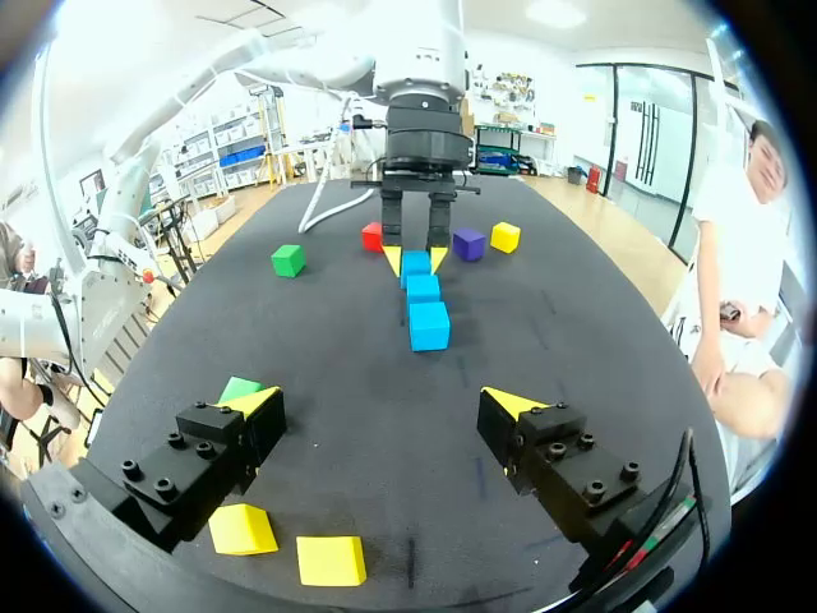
Q1. In comparison with the green cube near (x=287, y=261), is the purple cube near (x=469, y=243) positioned left or right in the photo? Answer in JSON.
A1. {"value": "right"}

Q2. For the green cube near (x=287, y=261), the stationary target, which direction must the blue cube near (x=429, y=325) be moved horizontally in the image? Answer in JSON.
A2. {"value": "left"}

Q3. Considering only width, is the blue cube near (x=429, y=325) too wide to pass between fingers opened to 2 cm? Answer in JSON.
A3. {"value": true}

Q4. When the blue cube near (x=429, y=325) is moved over to the green cube near (x=287, y=261), does it end up farther from the camera or closer to it? Answer in JSON.
A4. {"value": "farther"}

Q5. What depth direction, closer to the camera or farther from it, takes the purple cube near (x=469, y=243) to the blue cube near (x=429, y=325)? Answer in JSON.
A5. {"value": "closer"}

Q6. Does moving the red cube near (x=373, y=233) to where the blue cube near (x=429, y=325) is mean moving it farther from the camera or closer to the camera? Answer in JSON.
A6. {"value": "closer"}

Q7. The red cube near (x=373, y=233) remains still. In the picture, must the blue cube near (x=429, y=325) travel down or up to get to it? Answer in JSON.
A7. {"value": "up"}

